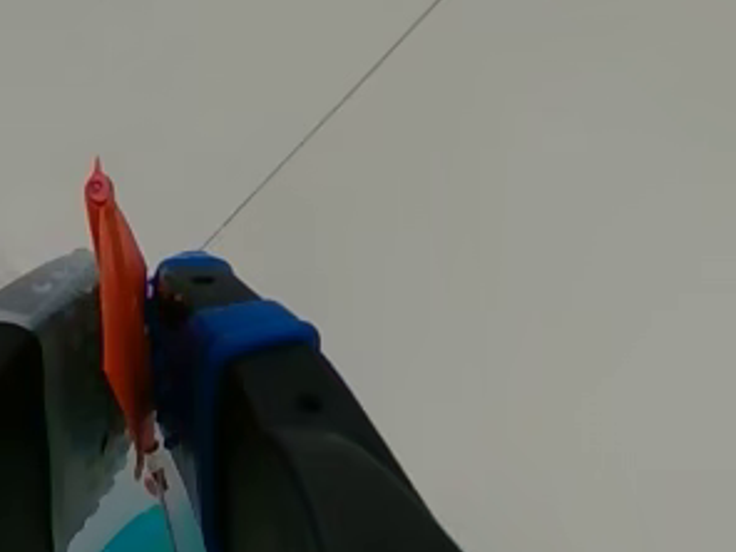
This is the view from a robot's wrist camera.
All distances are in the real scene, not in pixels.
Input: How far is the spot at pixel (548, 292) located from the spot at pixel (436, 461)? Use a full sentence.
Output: The distance of the spot at pixel (548, 292) from the spot at pixel (436, 461) is about 67 mm.
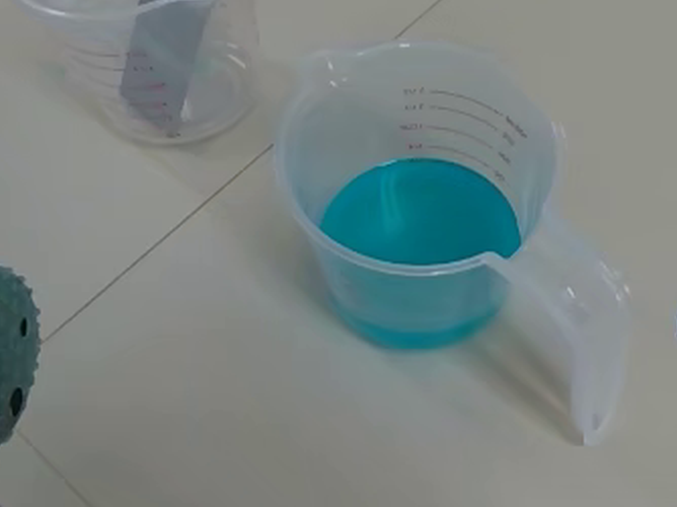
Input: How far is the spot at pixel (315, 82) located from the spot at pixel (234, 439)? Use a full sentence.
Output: The distance of the spot at pixel (315, 82) from the spot at pixel (234, 439) is about 137 mm.
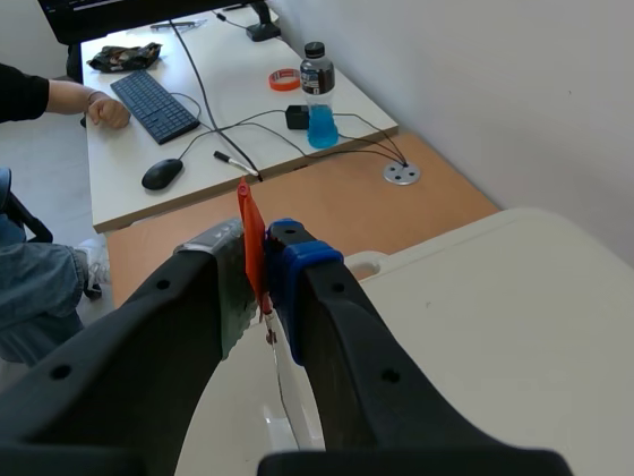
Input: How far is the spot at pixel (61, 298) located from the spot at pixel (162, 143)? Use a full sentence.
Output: The distance of the spot at pixel (61, 298) from the spot at pixel (162, 143) is about 429 mm.
